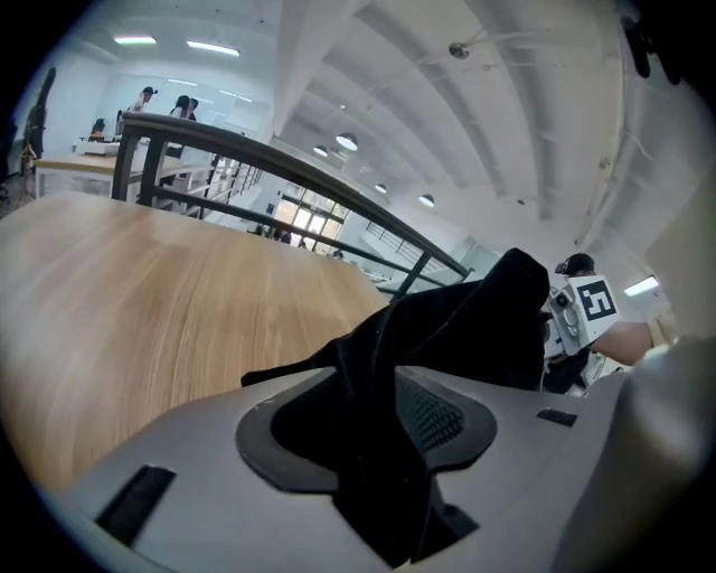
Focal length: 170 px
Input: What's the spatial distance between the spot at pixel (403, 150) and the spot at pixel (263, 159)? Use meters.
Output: 5.81 m.
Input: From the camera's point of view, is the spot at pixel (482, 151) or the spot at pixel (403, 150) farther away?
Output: The spot at pixel (403, 150).
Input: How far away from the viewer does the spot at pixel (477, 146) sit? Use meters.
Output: 2.70 m.
